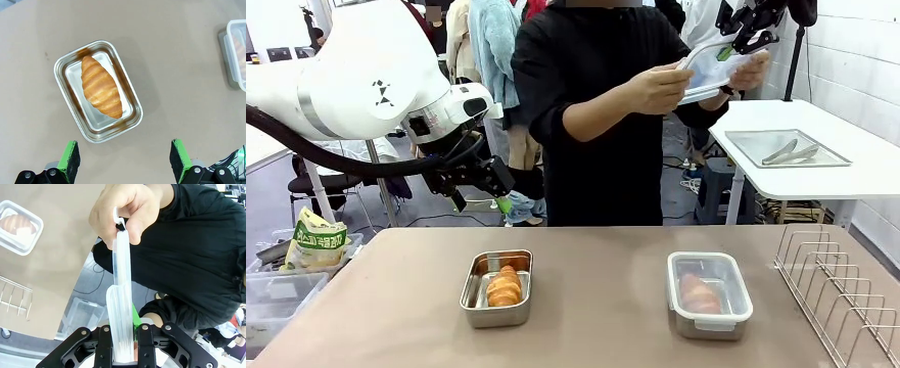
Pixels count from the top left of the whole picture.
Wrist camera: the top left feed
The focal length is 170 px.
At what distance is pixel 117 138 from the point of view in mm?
383

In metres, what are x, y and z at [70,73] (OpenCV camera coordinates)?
(-0.116, -0.041, 0.361)

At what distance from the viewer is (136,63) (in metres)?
0.378

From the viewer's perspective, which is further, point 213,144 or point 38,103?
point 213,144

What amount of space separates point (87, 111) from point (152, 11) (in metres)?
0.283

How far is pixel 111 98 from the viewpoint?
33.5 cm

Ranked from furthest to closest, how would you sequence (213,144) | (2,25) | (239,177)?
(239,177) > (213,144) > (2,25)

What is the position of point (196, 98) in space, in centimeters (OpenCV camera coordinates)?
(18.5, 1.5, 40.2)

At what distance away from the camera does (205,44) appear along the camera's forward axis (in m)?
0.398

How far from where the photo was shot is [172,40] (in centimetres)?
38.6

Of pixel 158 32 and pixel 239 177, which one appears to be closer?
pixel 158 32

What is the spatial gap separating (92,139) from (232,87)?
15.84 inches

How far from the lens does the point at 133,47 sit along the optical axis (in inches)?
14.77

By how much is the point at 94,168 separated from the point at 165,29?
0.380m

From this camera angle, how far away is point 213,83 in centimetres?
40.6

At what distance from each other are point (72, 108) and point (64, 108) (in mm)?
22

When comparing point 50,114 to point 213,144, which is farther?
point 213,144

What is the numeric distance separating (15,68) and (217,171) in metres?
0.420

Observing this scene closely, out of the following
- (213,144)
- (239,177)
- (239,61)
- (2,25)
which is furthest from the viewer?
(239,177)

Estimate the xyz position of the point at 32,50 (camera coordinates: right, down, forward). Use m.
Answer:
(-0.208, -0.098, 0.347)

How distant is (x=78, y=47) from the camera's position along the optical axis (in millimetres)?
360

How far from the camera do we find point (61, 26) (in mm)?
352

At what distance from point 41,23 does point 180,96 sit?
37.6 centimetres
